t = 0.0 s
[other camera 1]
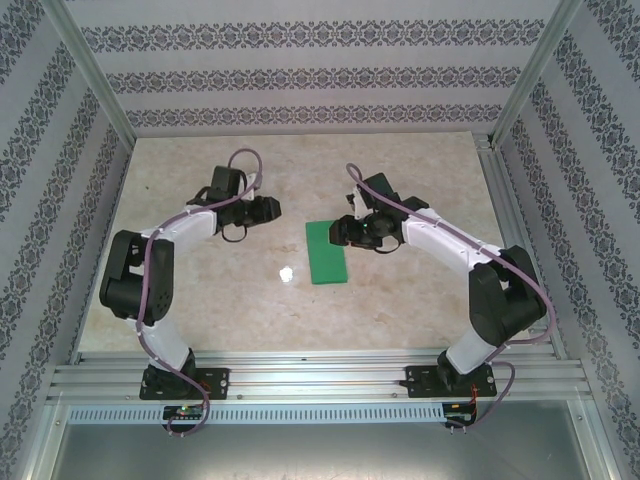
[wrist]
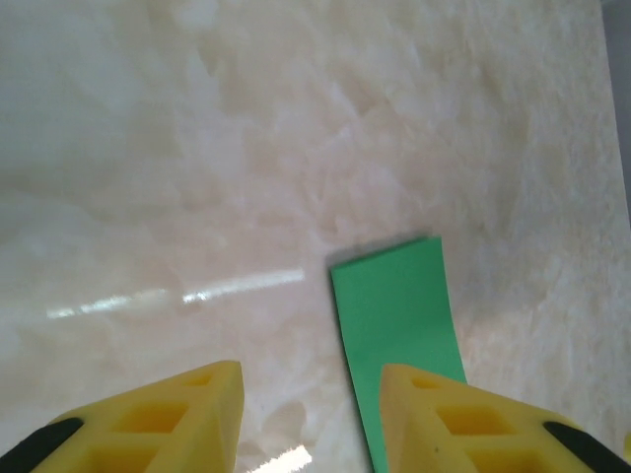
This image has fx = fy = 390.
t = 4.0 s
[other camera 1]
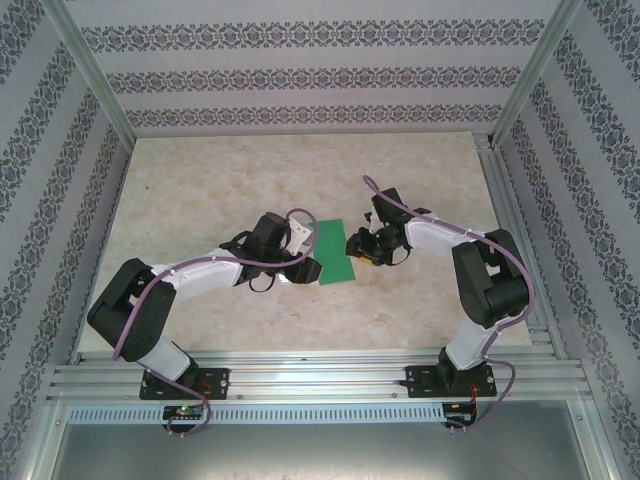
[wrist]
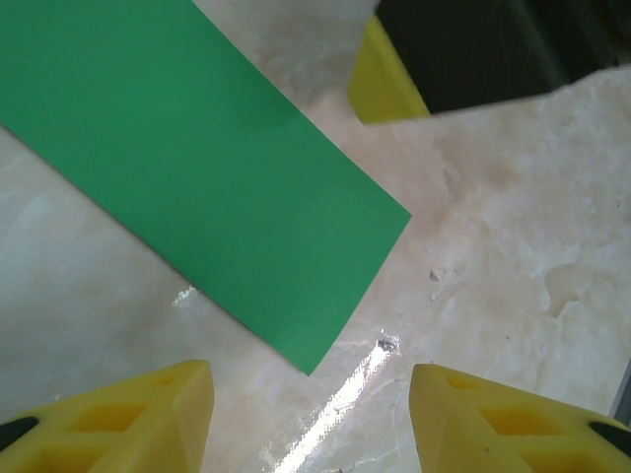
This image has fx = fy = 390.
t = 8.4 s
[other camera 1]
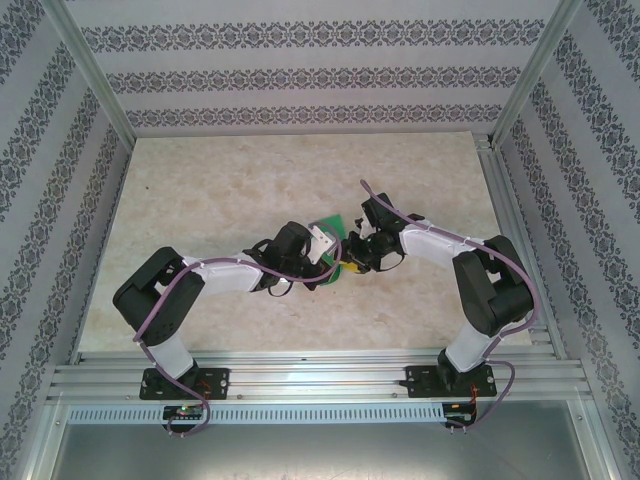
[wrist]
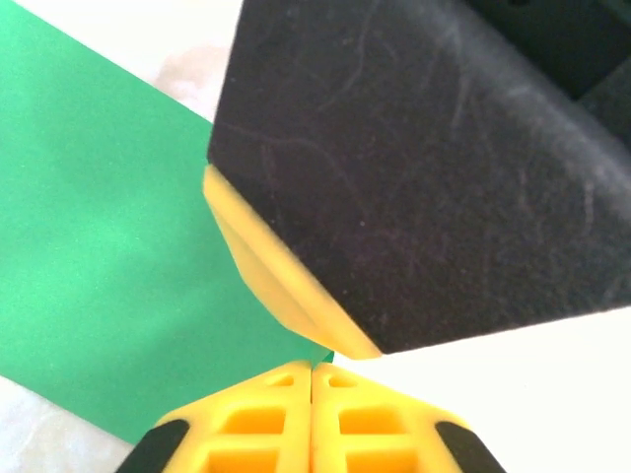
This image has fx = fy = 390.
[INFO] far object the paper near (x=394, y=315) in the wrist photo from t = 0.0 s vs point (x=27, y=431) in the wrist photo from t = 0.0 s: paper near (x=394, y=315) in the wrist photo from t = 0.0 s
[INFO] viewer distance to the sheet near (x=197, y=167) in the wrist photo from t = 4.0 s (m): 0.16
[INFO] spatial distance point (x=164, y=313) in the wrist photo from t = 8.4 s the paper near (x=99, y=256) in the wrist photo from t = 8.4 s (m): 0.03
